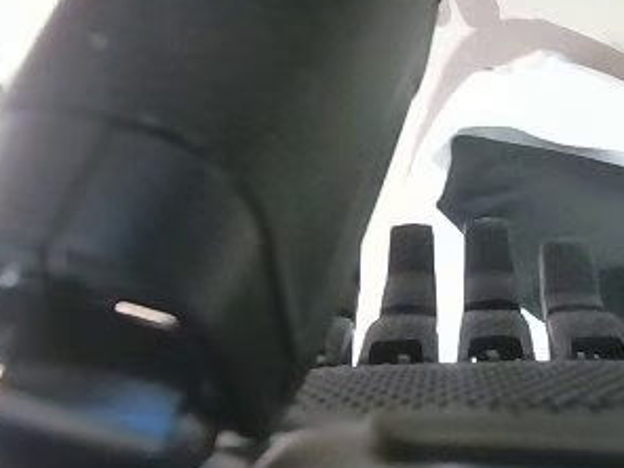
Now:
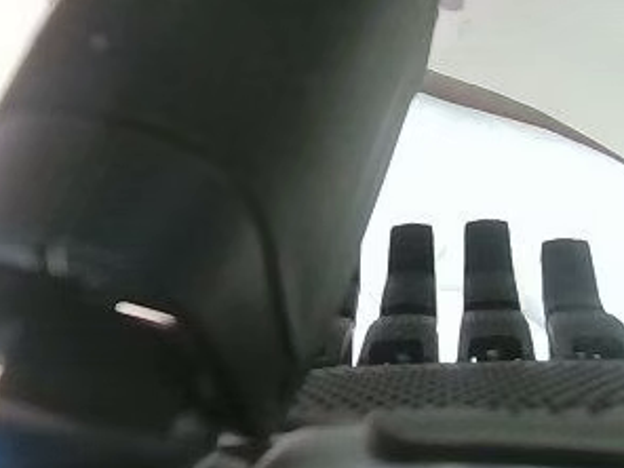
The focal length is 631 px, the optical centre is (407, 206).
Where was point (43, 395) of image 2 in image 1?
on the gripper
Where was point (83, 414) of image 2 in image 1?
on the gripper
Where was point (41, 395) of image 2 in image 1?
on the gripper
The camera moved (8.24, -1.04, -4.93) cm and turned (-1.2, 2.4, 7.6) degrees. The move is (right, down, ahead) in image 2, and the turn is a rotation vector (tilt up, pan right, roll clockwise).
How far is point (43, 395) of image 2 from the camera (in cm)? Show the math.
In image 1: it moves with the camera, so can't triangulate
Estimated depth ≈ 5.7 cm
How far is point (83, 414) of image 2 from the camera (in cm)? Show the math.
In image 1: it moves with the camera, so can't triangulate
Estimated depth ≈ 5.7 cm
